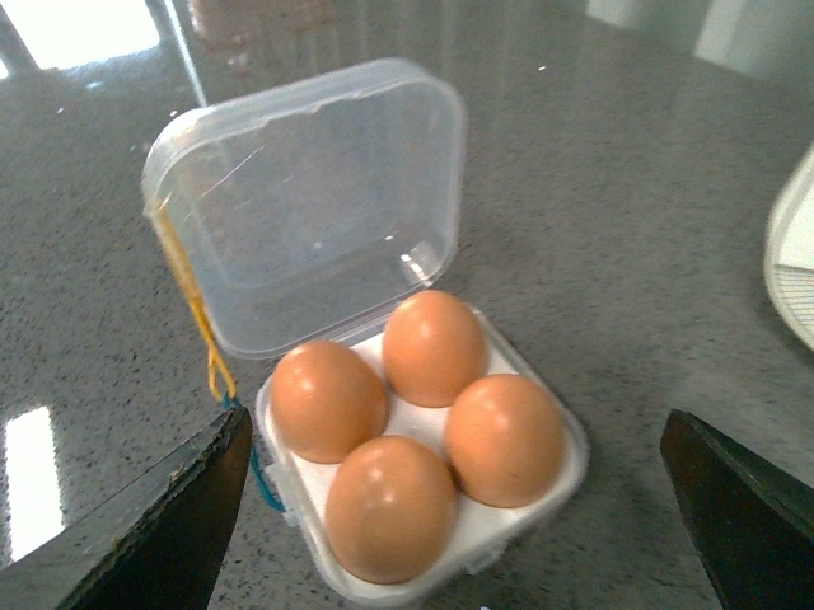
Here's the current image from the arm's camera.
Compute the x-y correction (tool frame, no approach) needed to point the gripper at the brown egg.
Left: 1.4 cm, then down: 5.3 cm.
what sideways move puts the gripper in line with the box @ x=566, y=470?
Right: 4.7 cm.
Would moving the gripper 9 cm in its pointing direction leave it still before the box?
No.
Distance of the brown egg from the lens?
14.7 cm.
